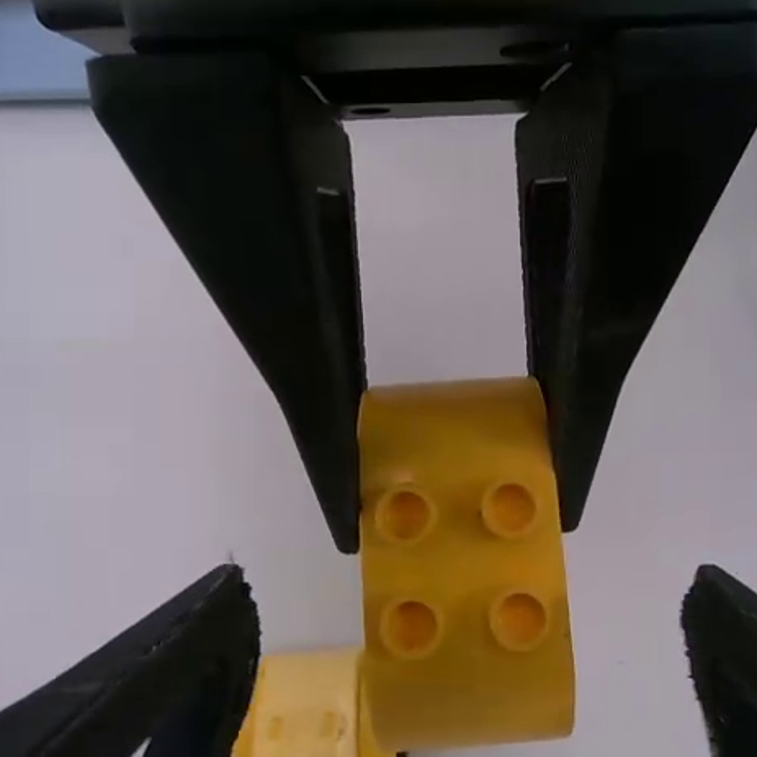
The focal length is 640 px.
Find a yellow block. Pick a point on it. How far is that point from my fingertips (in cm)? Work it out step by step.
Where the fingertips would meet: pixel (465, 602), depth: about 9.5 cm
Yellow block: pixel (468, 633), depth: about 9.6 cm
Forward = object depth - fingertip depth = 9.6 - 9.5 = 0.1 cm
Right of the fingertips: about 0.0 cm
Down from the fingertips: about 0.5 cm
Straight-line distance = sqrt(forward^2 + right^2 + down^2) = sqrt(0.1^2 + 0.0^2 + 0.5^2) = 0.5 cm
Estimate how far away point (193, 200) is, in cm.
7.1
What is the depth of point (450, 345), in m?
0.317
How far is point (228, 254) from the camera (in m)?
0.075
